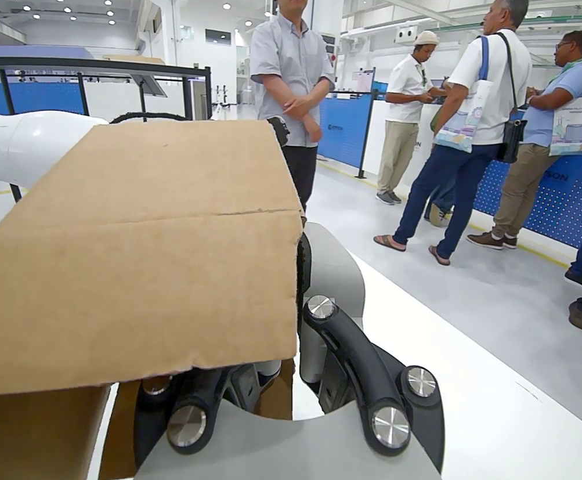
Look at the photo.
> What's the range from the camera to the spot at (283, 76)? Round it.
1.3 m
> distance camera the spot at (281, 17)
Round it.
1.2 m
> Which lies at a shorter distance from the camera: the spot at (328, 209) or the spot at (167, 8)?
the spot at (328, 209)
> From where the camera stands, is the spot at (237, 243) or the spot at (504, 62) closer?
the spot at (237, 243)
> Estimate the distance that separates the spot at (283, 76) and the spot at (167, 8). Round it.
5.2 m
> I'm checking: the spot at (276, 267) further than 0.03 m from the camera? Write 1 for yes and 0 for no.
1
